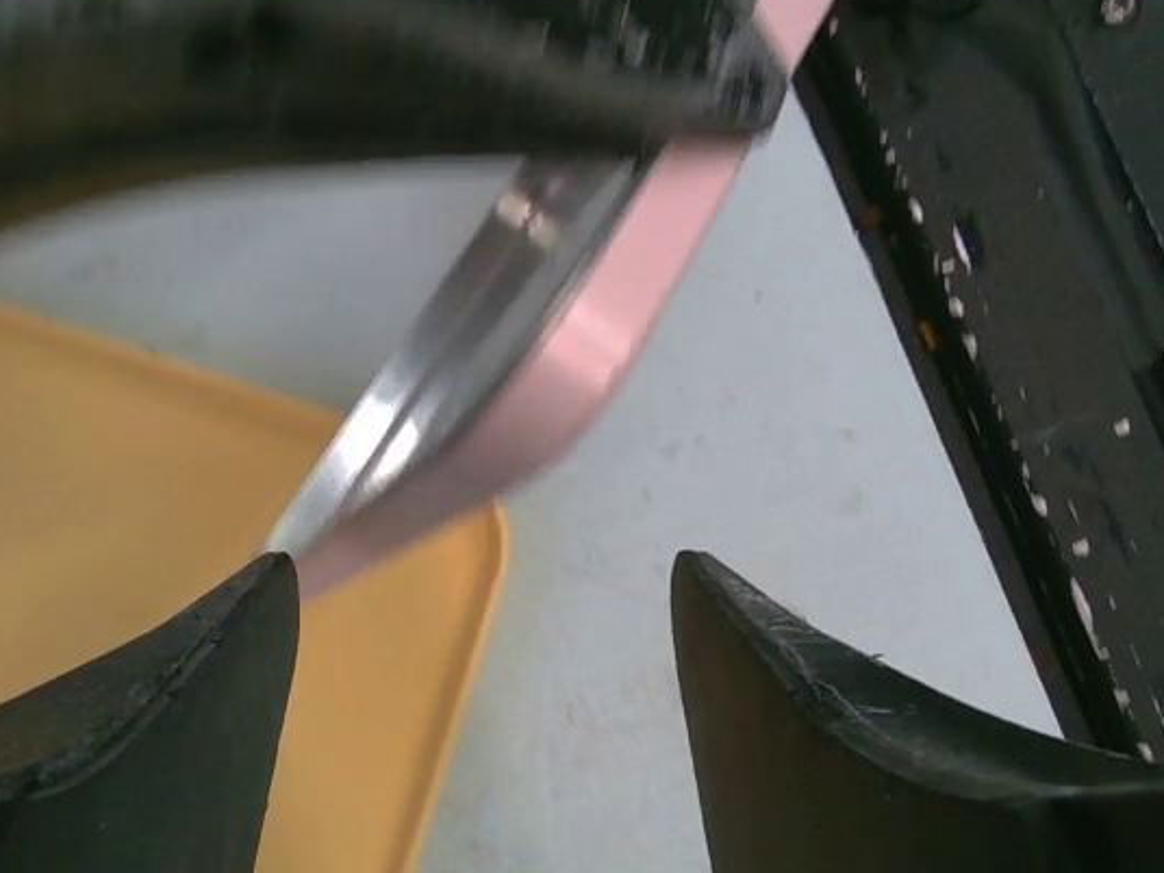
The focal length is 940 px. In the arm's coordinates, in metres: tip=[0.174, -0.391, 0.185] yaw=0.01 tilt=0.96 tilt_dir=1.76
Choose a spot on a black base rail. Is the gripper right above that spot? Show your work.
Black base rail: at (1069, 348)
Going straight down, the gripper lands at: (613, 535)
Error right in the picture ≈ 0.143 m
Error up in the picture ≈ 0.059 m
Picture right, in the arm's axes = (cos(yaw), sin(yaw)) = (cos(0.01), sin(0.01)) = (1.000, 0.010)
Picture up, in the arm's axes = (-sin(yaw), cos(yaw)) = (-0.010, 1.000)
Move = error right × picture right + error up × picture up = 0.143 × (1.000, 0.010) + 0.059 × (-0.010, 1.000) = (0.142, 0.060) m
Goal = tip + move = (0.174, -0.391) + (0.142, 0.060) = (0.316, -0.331) m
Length of the move = √(0.142² + 0.060²) = 0.154 m
Lined up (within 0.02 m)? 0.154 ≥ 0.02, so no
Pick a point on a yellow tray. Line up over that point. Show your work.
Yellow tray: at (5, 522)
Going straight down, the gripper lands at: (613, 535)
Error right in the picture ≈ -0.240 m
Error up in the picture ≈ 0.004 m
Picture right, in the arm's axes = (cos(yaw), sin(yaw)) = (cos(0.01), sin(0.01)) = (1.000, 0.010)
Picture up, in the arm's axes = (-sin(yaw), cos(yaw)) = (-0.010, 1.000)
Move = error right × picture right + error up × picture up = -0.240 × (1.000, 0.010) + 0.004 × (-0.010, 1.000) = (-0.240, 0.002) m
Goal = tip + move = (0.174, -0.391) + (-0.240, 0.002) = (-0.066, -0.389) m
Length of the move = √((-0.240)² + 0.002²) = 0.240 m
Already lined up (within 0.02 m)? 0.240 ≥ 0.02, so no
